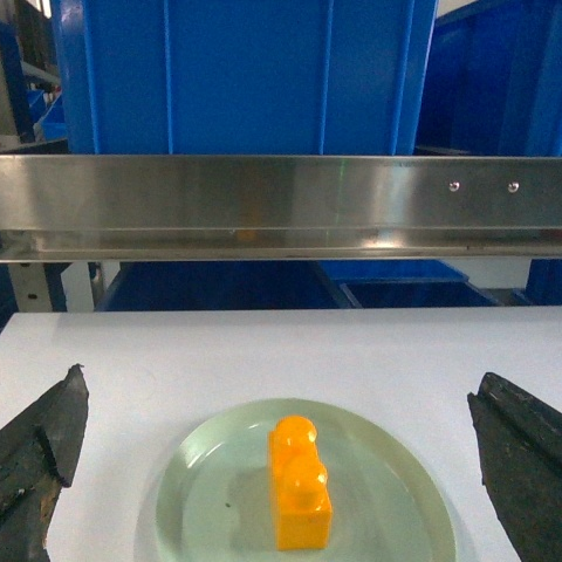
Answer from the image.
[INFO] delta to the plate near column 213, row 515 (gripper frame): 2.2cm left, 20.5cm down, 11.0cm forward
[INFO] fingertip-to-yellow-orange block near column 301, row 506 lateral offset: 3.0cm right
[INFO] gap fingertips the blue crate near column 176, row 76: 36.3cm
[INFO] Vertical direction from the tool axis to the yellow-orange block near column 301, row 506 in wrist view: down
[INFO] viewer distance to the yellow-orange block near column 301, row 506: 26.9cm
